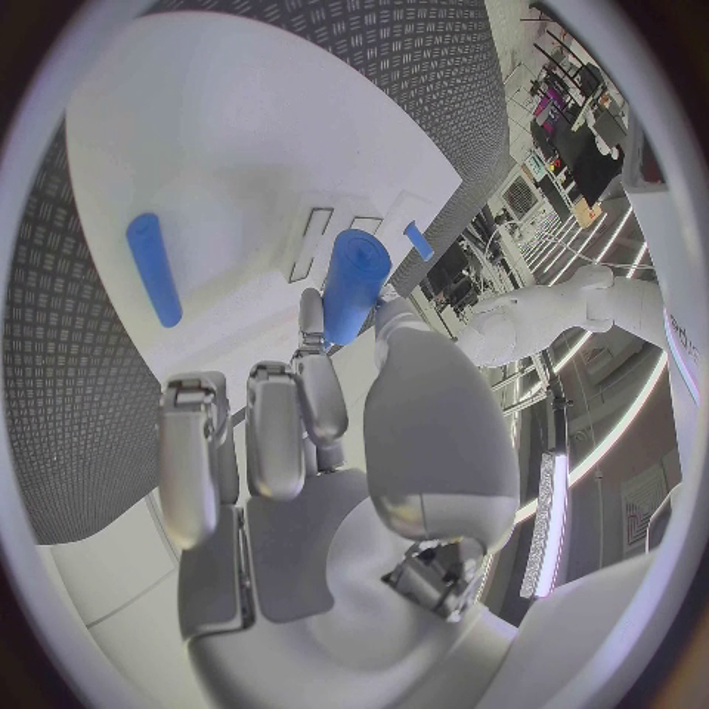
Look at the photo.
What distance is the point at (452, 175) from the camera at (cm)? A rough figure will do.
21 centimeters

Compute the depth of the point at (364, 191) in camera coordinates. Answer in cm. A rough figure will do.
14 centimeters

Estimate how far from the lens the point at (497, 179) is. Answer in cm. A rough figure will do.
34 centimeters

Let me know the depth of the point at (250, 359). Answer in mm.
226 millimeters

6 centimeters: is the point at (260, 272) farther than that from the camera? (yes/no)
Yes

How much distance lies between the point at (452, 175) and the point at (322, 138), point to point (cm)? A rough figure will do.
23 centimeters

